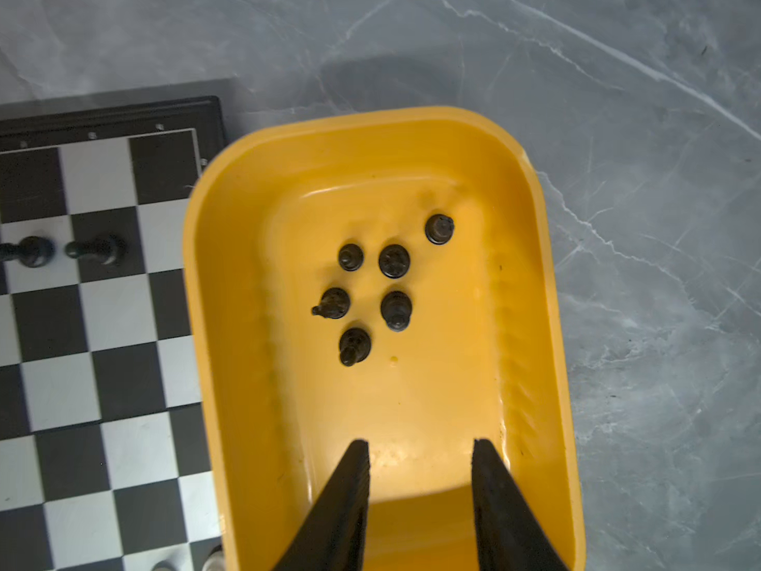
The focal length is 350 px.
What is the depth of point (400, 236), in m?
0.219
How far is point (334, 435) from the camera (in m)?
0.217
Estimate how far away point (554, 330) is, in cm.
16.2
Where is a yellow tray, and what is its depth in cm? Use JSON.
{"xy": [319, 185], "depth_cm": 21.1}
